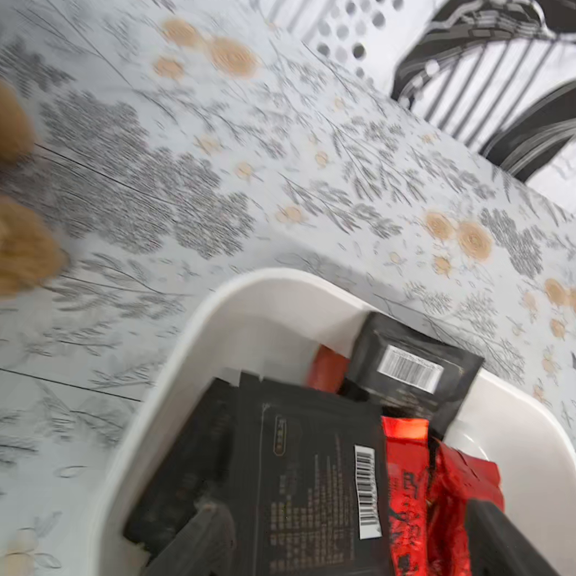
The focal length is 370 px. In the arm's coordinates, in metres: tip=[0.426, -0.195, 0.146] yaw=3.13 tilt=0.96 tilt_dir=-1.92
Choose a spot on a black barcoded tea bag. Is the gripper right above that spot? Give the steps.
Black barcoded tea bag: pixel (309, 490)
Where the gripper would land: (276, 507)
Gap right in the image ≈ 0.015 m
Gap up in the image ≈ 0.005 m
Image right, in the arm's axes = (cos(yaw), sin(yaw)) = (cos(3.13), sin(3.13)) = (-1.000, 0.012)
Image up, in the arm's axes = (-sin(yaw), cos(yaw)) = (-0.012, -1.000)
Move = gap right × image right + gap up × image up = 0.015 × (-1.000, 0.012) + 0.005 × (-0.012, -1.000) = (-0.015, -0.005) m
New position = tip + move = (0.426, -0.195) + (-0.015, -0.005) = (0.411, -0.200) m
Distance to move = √((-0.015)² + (-0.005)²) = 0.016 m
Lined up (within 0.02 m)? 0.016 < 0.02, so yes
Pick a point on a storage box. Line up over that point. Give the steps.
Storage box: pixel (258, 287)
Where the gripper would land: (276, 507)
Gap right in the image ≈ -0.011 m
Gap up in the image ≈ 0.092 m
Image right, in the arm's axes = (cos(yaw), sin(yaw)) = (cos(3.13), sin(3.13)) = (-1.000, 0.012)
Image up, in the arm's axes = (-sin(yaw), cos(yaw)) = (-0.012, -1.000)
Move = gap right × image right + gap up × image up = -0.011 × (-1.000, 0.012) + 0.092 × (-0.012, -1.000) = (0.010, -0.092) m
New position = tip + move = (0.426, -0.195) + (0.010, -0.092) = (0.436, -0.287) m
Distance to move = √(0.010² + (-0.092)²) = 0.093 m
Lined up already (within 0.02 m)? 0.093 ≥ 0.02, so no
